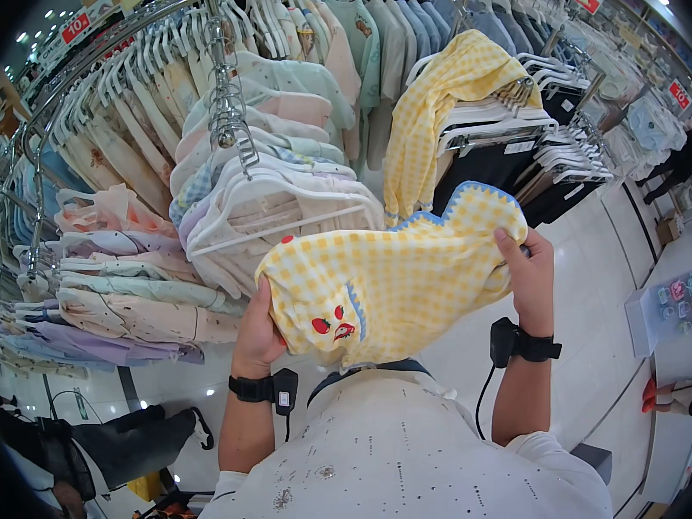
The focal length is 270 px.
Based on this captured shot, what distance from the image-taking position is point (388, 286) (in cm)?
39.7

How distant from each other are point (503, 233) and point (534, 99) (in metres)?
0.405

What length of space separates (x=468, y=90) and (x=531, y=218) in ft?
2.196

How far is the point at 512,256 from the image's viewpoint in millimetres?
271

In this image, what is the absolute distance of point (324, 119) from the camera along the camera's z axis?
1.801 feet

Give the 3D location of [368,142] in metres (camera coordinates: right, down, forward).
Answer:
(0.083, -0.450, 0.955)

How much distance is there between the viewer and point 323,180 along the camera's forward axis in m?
0.432

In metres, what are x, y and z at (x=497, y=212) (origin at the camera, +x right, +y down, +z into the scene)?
(0.186, -0.057, 0.287)

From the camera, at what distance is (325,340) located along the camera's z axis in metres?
0.329

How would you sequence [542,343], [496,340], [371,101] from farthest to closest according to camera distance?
[371,101] → [496,340] → [542,343]

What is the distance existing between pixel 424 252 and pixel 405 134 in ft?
0.793

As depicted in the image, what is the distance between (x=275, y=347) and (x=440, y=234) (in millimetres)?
276

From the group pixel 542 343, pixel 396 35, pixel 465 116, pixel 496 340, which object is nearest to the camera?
pixel 542 343

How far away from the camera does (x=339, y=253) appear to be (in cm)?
33.3

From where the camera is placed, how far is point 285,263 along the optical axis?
12.17 inches

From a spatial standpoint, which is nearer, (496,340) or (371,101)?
(496,340)

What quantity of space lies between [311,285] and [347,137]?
705 mm

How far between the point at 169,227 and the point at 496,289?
2.526 feet

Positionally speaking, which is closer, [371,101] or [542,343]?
[542,343]

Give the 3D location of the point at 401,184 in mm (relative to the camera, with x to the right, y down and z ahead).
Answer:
(117, -159, 541)

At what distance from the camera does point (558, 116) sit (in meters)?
0.535

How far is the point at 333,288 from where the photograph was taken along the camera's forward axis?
33.2 cm
